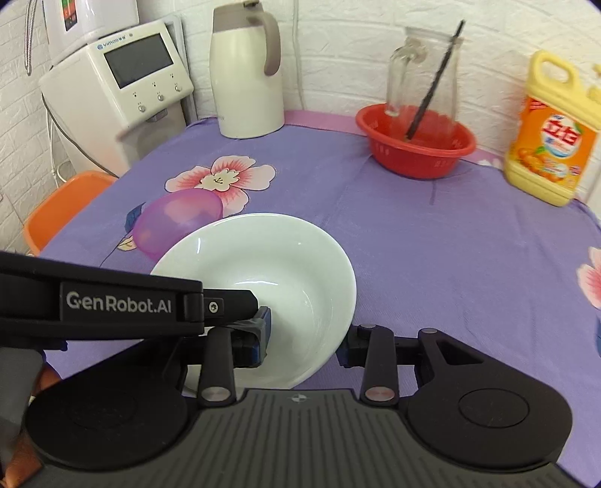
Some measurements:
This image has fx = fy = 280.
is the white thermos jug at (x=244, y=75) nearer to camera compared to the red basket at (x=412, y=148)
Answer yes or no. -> No.
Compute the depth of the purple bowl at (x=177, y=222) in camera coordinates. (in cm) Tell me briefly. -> Looks like 28.7 cm.
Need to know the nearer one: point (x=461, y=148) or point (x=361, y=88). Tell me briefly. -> Point (x=461, y=148) is in front.
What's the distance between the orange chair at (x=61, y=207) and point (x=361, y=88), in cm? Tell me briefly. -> 81.7 cm or so.
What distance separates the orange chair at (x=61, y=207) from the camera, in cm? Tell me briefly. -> Somewhere near 56.8 cm.
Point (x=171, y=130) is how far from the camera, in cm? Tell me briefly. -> Somewhere near 61.5 cm.
